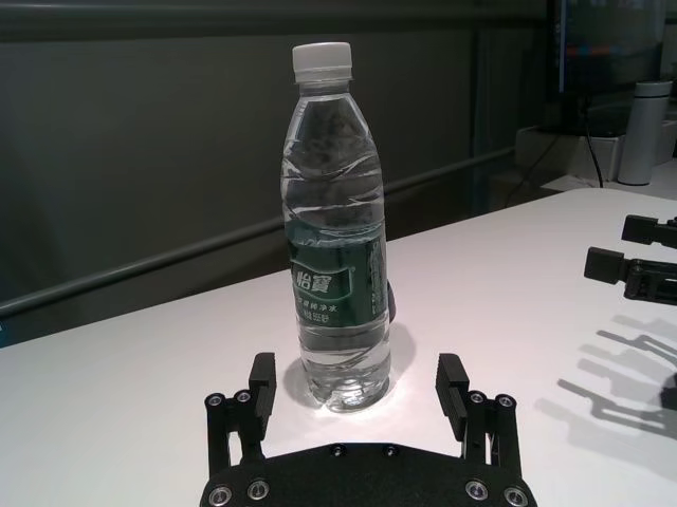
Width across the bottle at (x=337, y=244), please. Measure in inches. Something like 2.4 inches.
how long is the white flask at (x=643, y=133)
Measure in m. It's about 0.213 meters long.
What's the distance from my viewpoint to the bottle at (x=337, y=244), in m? Its depth is about 0.235 meters.
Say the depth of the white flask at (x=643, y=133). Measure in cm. That's 88.3 centimeters.
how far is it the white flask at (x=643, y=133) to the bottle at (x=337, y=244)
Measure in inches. About 37.8 inches apart.
